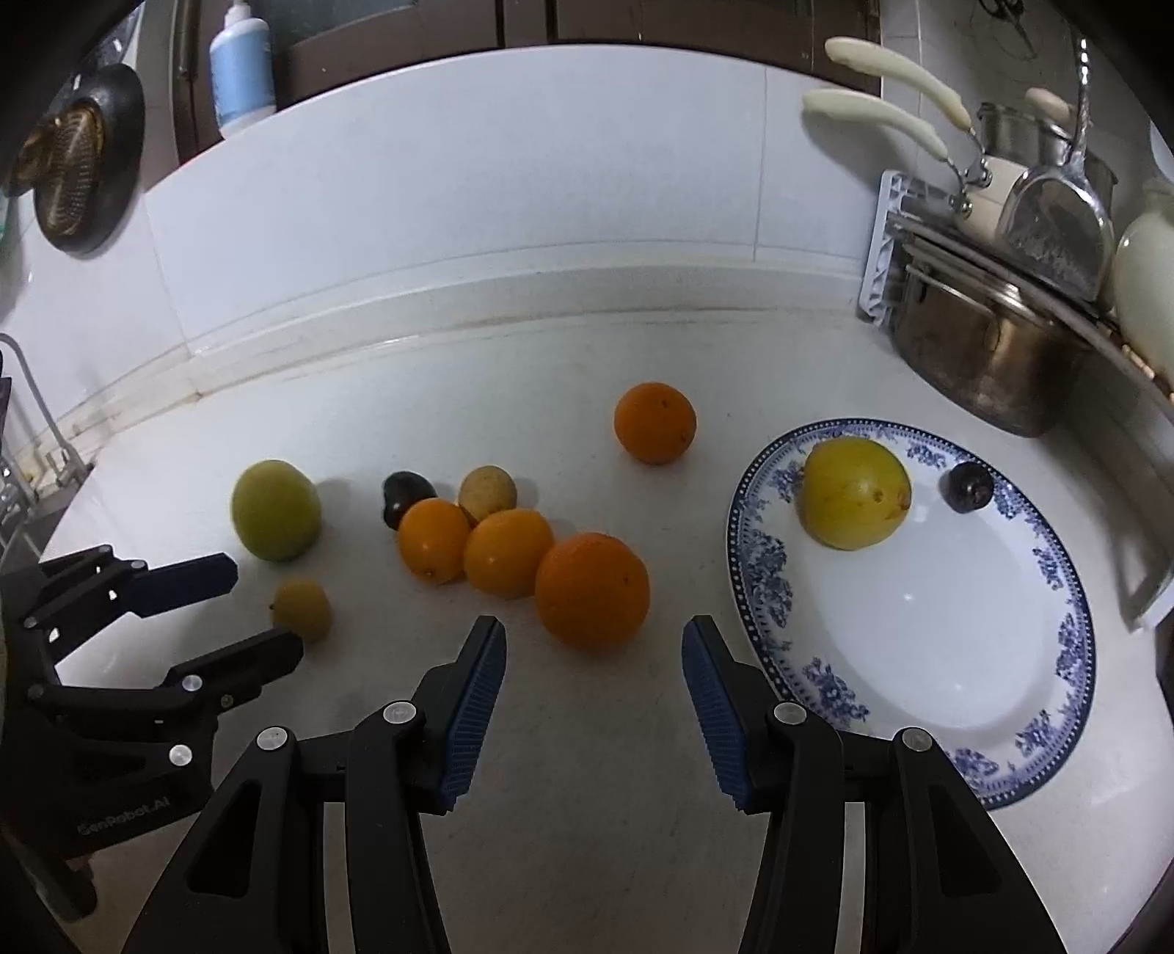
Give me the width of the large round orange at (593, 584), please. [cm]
3.7 centimeters
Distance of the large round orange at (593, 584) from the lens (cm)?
13.7 centimeters
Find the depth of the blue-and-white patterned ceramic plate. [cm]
14.5 centimeters
